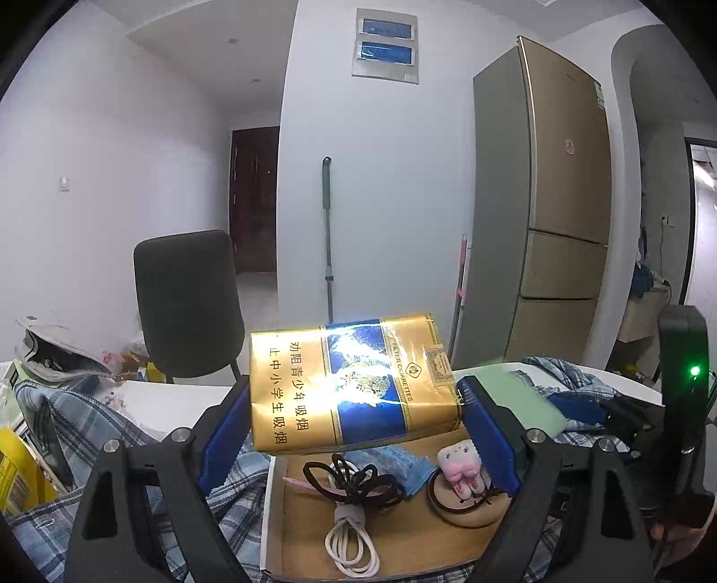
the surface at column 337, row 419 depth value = 97 millimetres
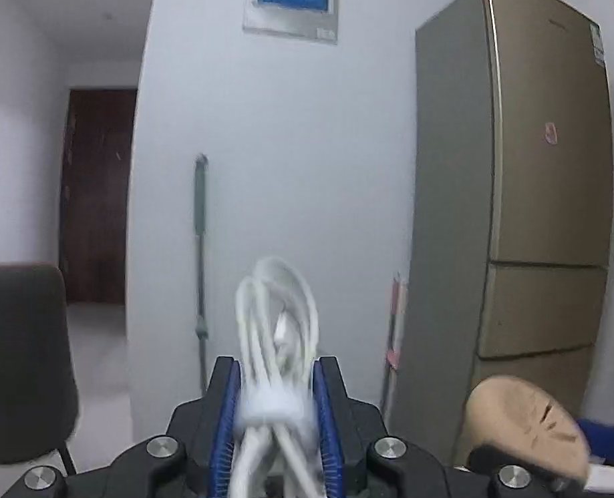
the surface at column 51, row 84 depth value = 2988 millimetres
